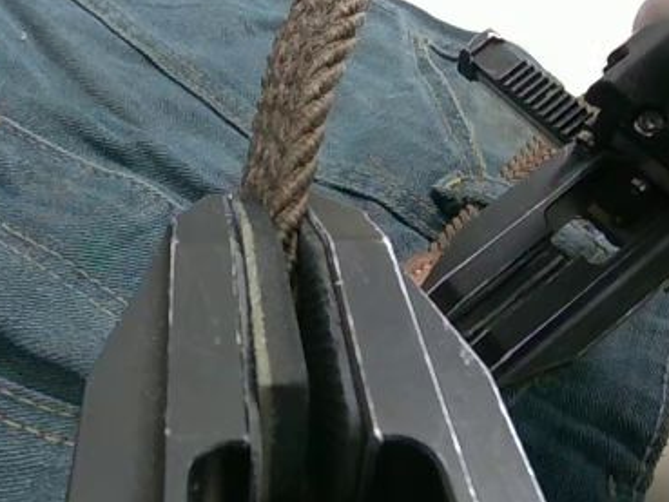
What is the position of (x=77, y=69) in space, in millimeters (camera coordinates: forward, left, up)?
(251, 94, 66)

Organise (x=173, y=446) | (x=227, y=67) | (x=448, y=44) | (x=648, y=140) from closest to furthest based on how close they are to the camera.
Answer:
(x=173, y=446), (x=648, y=140), (x=227, y=67), (x=448, y=44)

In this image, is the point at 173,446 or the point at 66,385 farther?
the point at 66,385

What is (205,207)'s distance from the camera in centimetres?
7.8

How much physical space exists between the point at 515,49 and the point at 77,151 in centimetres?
13.4

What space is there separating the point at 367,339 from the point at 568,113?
0.454ft

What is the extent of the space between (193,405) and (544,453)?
0.161 m

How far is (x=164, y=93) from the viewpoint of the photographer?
0.862ft

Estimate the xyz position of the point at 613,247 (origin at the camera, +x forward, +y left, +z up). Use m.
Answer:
(0.164, -0.059, 0.001)

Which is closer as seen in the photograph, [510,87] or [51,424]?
[51,424]

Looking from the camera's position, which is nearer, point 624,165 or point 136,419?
point 136,419

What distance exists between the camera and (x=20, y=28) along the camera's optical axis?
0.261m

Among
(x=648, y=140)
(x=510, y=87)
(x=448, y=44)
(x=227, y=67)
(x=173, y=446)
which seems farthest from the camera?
(x=448, y=44)

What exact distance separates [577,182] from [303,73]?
9.0 cm

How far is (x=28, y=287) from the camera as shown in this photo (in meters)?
0.177

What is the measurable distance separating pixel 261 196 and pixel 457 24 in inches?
14.04

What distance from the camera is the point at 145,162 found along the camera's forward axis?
0.748ft

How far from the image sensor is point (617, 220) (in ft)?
0.524

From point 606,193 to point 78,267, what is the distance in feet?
0.424

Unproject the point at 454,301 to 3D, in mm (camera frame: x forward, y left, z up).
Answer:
(156, -24, -10)

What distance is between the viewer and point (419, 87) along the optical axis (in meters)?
0.332

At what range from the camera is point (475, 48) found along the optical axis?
20.2 centimetres

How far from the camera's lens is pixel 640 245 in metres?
0.153
